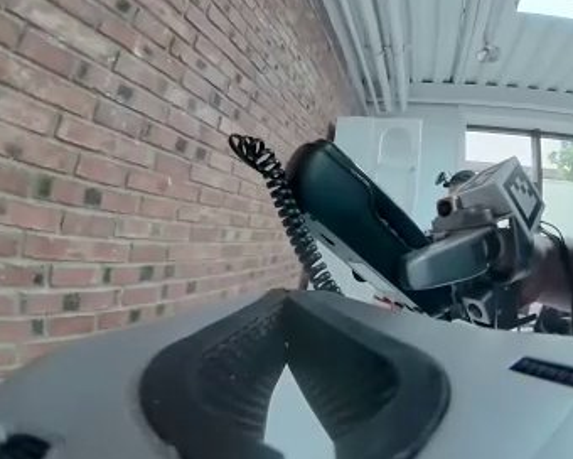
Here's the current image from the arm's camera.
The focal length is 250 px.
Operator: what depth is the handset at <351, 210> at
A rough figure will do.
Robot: That's 16 centimeters.
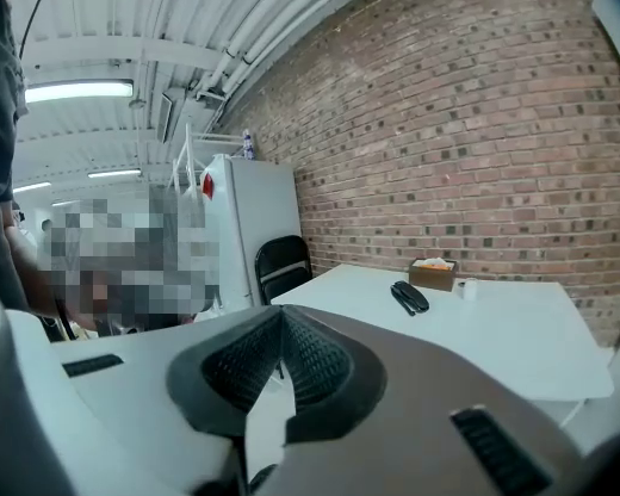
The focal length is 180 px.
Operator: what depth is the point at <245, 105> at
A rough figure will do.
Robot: That's 157 centimeters.
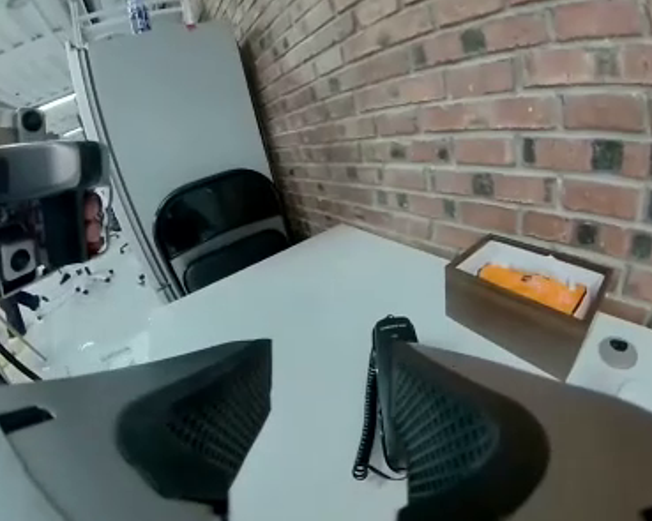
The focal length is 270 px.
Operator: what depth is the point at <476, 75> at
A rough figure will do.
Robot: That's 31 centimeters.
